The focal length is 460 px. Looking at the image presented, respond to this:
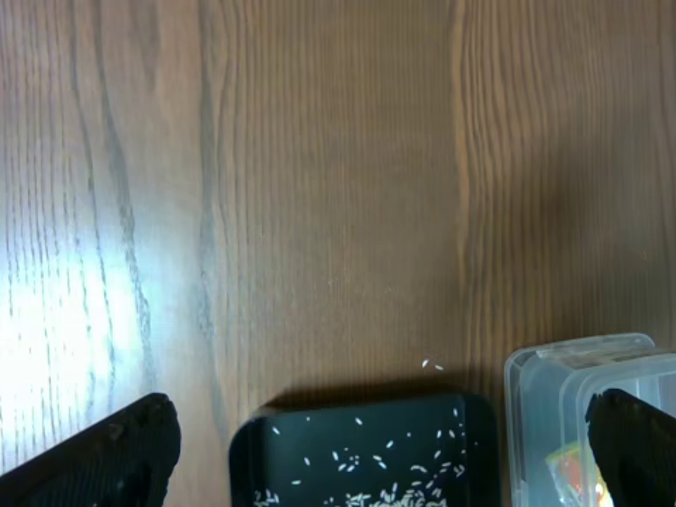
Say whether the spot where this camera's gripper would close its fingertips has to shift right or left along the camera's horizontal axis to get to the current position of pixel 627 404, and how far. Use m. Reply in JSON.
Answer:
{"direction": "right", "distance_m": 0.046}

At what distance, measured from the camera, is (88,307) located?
0.334m

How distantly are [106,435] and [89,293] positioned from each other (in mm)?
291

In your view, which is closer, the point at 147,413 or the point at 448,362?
the point at 147,413

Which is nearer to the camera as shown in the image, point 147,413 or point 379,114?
point 147,413

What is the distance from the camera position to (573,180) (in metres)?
0.376

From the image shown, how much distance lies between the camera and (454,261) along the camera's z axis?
36.4cm

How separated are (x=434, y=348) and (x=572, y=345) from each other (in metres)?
0.120

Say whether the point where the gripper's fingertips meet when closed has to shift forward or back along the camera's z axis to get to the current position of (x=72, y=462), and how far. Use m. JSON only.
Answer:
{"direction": "back", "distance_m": 0.026}

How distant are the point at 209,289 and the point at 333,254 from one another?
0.094 metres

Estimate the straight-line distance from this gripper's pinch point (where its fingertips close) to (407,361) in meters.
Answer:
0.273

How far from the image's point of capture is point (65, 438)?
33.2 centimetres

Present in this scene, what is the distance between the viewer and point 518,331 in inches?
14.52

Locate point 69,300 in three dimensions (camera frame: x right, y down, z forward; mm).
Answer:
(-184, 33, 332)

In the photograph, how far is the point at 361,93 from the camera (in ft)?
1.164

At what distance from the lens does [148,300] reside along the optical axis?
1.109ft

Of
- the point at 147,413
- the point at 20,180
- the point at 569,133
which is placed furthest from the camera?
the point at 569,133

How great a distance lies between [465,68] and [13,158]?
0.336 m

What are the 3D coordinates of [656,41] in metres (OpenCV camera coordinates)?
(0.288, -0.192, 0.385)

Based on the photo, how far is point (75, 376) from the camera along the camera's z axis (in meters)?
0.333

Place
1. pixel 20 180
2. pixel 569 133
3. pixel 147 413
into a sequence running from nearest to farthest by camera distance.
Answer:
pixel 147 413
pixel 20 180
pixel 569 133

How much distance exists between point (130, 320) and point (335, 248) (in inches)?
6.08

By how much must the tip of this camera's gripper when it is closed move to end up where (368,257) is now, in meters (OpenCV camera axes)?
(0.016, -0.031, 0.261)

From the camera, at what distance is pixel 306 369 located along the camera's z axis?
0.350 m

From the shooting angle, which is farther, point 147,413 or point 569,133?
point 569,133

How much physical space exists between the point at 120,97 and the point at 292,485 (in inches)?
12.09

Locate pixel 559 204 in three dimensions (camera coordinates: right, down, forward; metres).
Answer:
(0.190, -0.042, 0.375)
